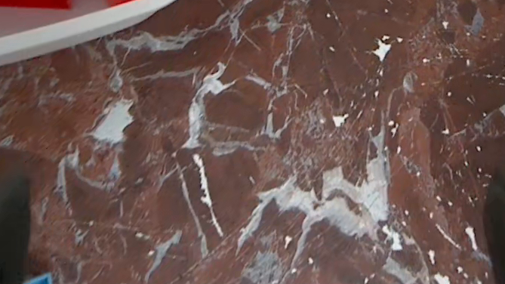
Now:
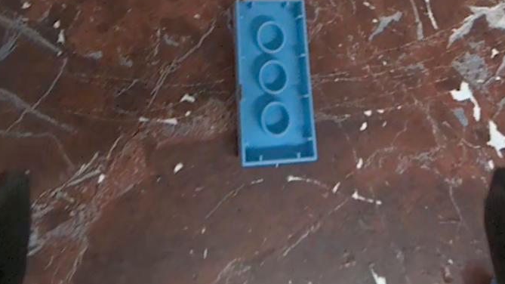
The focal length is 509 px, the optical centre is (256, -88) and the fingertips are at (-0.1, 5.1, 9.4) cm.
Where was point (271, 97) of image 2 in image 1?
out of view
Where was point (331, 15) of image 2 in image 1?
[97, 266]
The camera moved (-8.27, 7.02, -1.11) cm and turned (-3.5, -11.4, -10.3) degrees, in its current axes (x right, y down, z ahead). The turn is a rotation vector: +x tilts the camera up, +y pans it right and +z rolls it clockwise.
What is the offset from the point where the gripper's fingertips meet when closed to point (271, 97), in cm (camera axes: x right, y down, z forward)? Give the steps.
Same point in image 1: out of view, so can't triangulate
Depth by eye ~ 21.8 cm
Right of the camera ~ 0.7 cm
Down from the camera ~ 7.4 cm
From the fingertips = (right, down, depth) - fingertips = (0.7, 7.4, 21.8) - (-0.1, 5.1, 9.4) = (0.8, 2.3, 12.4) cm
Would closing now pinch that exact spot? no
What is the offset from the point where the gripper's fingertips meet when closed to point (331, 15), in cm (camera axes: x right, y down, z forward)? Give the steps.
Same point in image 1: (97, 266)
Lens distortion: small
With the camera's turn undone = (97, 266) rotated by (3.5, 11.4, 10.3) degrees = (154, 184)
Shift in x = 154 - 331 = -177 px
Pixels from centre = 154 - 256 = -102 px
Depth = (focal length * move right - pixels from centre * move ahead) / shift = (509 * (-8.27) - (-102) * (-1.11)) / (-177) = (-4209.43 - 113.22) / (-177) = -4322.65 / (-177) = 24.4 cm
Right of the camera ~ 3.6 cm
Down from the camera ~ 4.6 cm
From the fingertips = (right, down, depth) - fingertips = (3.6, 4.6, 24.4) - (-0.1, 5.1, 9.4) = (3.7, -0.5, 15.0) cm
Would closing now pinch that exact spot? no
